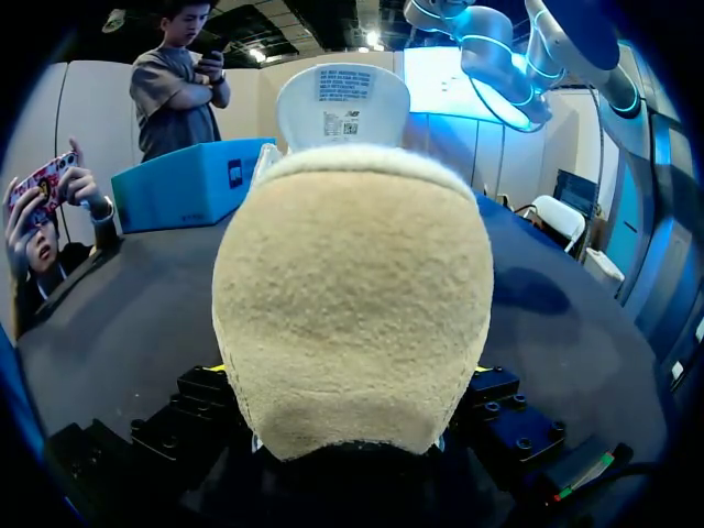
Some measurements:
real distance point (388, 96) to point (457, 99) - 74.4 inches.
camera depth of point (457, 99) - 51.3 inches.
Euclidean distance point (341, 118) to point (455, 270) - 4.5 inches.
